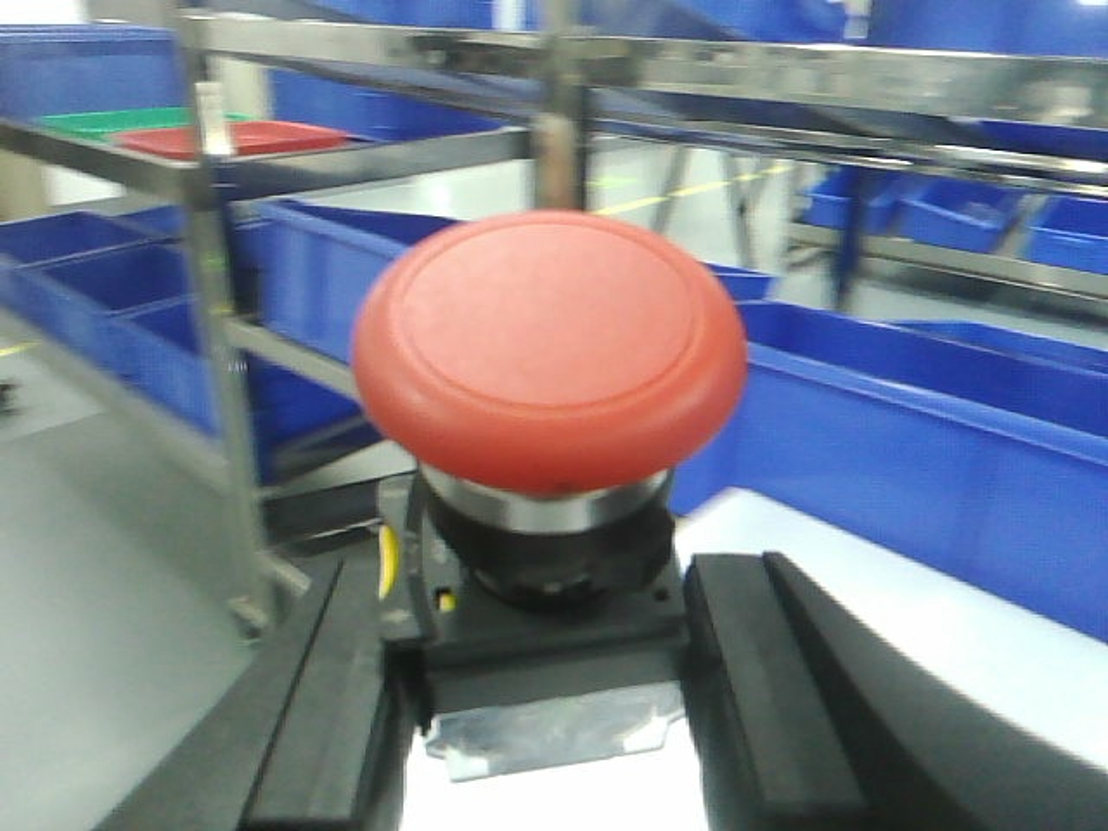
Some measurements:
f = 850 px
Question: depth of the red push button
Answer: 9 cm

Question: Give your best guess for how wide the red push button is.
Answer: 4 cm

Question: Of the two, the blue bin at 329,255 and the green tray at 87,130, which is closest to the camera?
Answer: the blue bin

